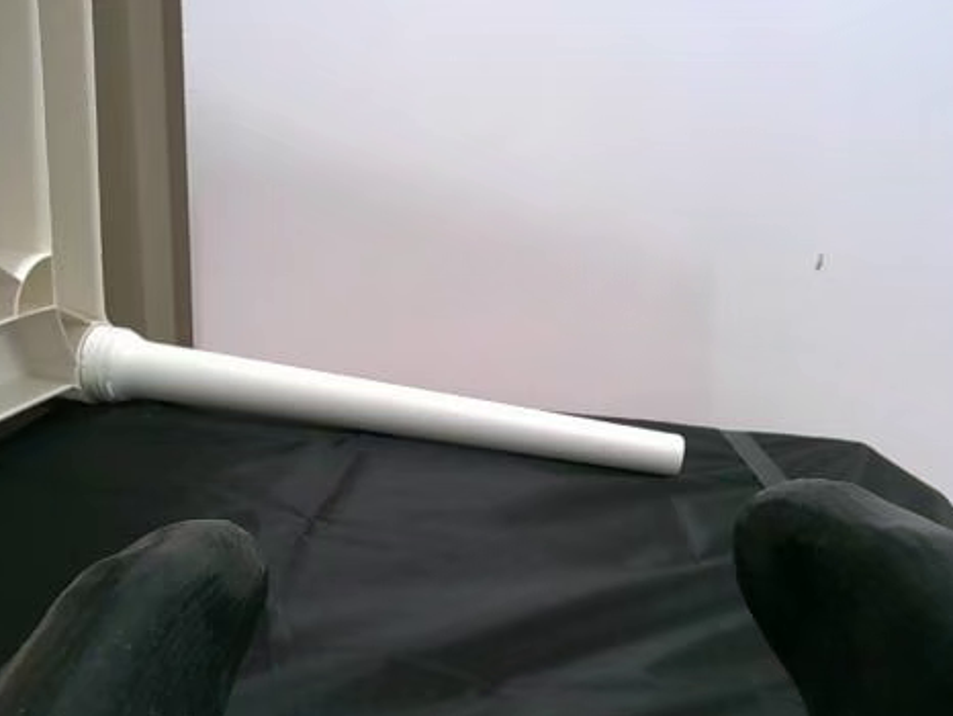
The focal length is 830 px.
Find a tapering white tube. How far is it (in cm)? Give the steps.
Pixel: (123, 369)
Endpoints: (79, 357), (678, 472)
Span in the image = √((678 - 79)² + (472 - 357)²) = 610 px
Actual span ≈ 39.0 cm
Depth = focal length × actual span / span in the image = 830 × 39.0 / 610 = 53.1 cm
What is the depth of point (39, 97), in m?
0.468
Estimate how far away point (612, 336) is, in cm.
71.9
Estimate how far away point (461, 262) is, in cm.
70.2
